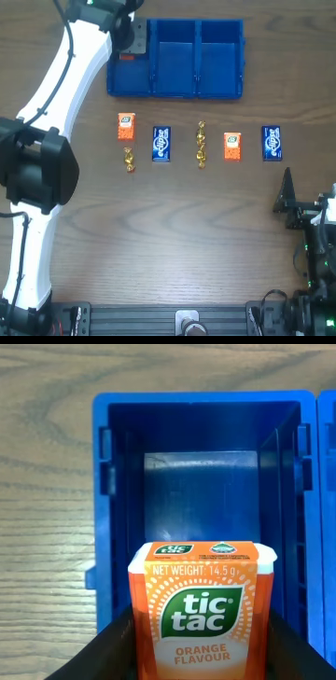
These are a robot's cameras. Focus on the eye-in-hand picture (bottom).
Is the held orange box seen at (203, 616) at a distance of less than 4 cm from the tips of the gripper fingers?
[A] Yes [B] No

[A]

